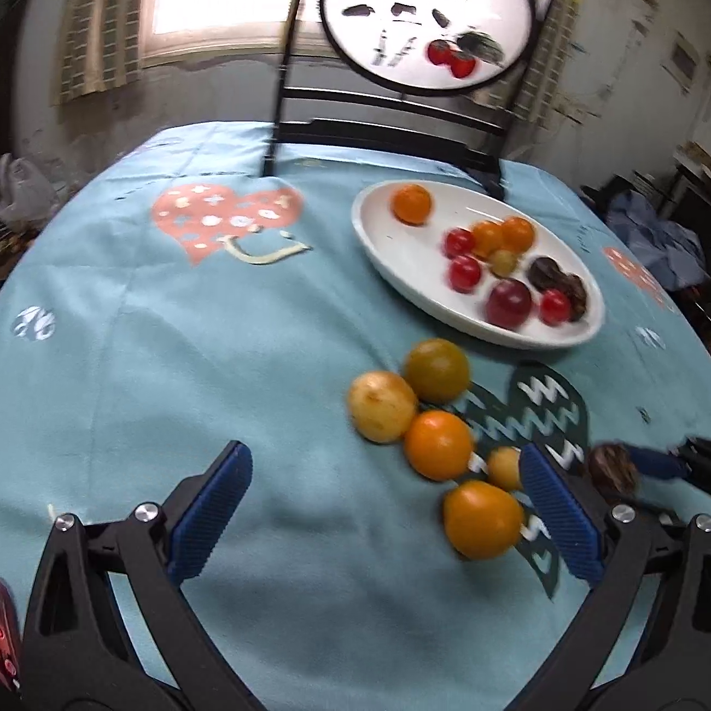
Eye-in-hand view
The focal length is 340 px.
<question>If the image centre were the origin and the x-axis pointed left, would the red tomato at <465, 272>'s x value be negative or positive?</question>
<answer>Negative.</answer>
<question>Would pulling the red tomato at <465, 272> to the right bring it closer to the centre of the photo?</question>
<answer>No.</answer>
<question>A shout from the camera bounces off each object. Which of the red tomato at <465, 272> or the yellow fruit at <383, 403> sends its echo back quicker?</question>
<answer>The yellow fruit.</answer>
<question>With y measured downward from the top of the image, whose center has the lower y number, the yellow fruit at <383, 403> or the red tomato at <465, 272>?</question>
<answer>The red tomato.</answer>
